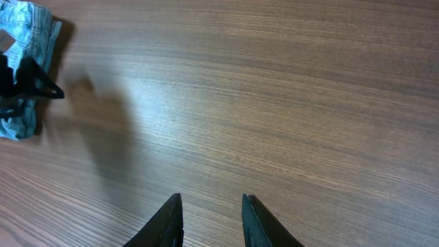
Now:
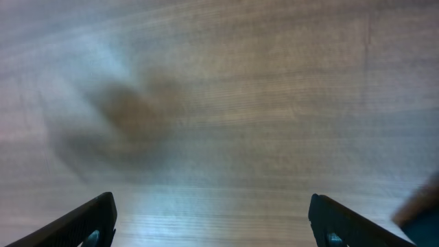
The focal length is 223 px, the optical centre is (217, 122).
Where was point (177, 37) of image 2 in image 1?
[302, 101]
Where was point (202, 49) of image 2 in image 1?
[322, 118]
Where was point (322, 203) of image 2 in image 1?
on the gripper
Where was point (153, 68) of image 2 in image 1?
[273, 117]
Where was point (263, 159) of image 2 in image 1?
[349, 230]
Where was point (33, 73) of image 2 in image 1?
[160, 83]
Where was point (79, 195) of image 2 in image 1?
[150, 200]
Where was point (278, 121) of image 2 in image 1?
[373, 200]
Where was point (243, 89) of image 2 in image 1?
[348, 162]
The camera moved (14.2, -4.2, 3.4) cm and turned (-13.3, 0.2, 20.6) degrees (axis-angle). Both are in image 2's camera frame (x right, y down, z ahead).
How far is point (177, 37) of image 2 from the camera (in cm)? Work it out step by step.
Match in image 1: (302, 101)
Lens distortion: small
Corrected for the turn = (302, 101) rotated by (13.3, -0.2, -20.6) degrees = (283, 17)
Parallax in x = 283 - 177 = 106 px
Pixels from centre = 283 - 217 = 66 px
Depth = (focal length * move right - pixels from centre * move ahead) / parallax = (223 * 14.2 - 66 * 3.4) / 106 = (3166.6 - 224.4) / 106 = 2942.2 / 106 = 27.8 cm
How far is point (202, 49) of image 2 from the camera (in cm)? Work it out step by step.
Match in image 1: (322, 118)
Lens distortion: small
Corrected for the turn = (322, 118) rotated by (13.3, -0.2, -20.6) degrees = (308, 27)
Parallax in x = 308 - 202 = 106 px
Pixels from centre = 308 - 217 = 91 px
Depth = (focal length * move right - pixels from centre * move ahead) / parallax = (223 * 14.2 - 91 * 3.4) / 106 = (3166.6 - 309.4) / 106 = 2857.2 / 106 = 27.0 cm
